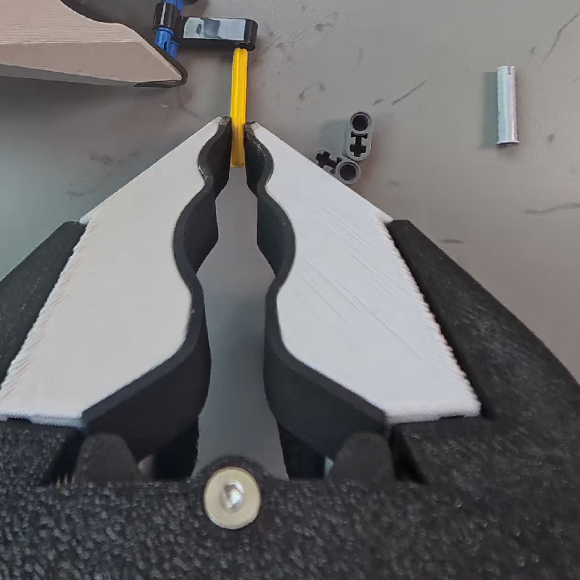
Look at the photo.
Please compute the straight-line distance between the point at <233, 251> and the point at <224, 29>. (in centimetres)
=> 6.9 centimetres.
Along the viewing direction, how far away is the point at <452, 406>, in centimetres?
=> 7.2 centimetres.
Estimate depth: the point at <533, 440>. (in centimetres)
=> 7.0 centimetres.
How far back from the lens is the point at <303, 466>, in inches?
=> 6.4 inches.
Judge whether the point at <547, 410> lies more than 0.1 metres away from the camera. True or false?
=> False.
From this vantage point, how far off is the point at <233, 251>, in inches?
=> 6.1 inches.
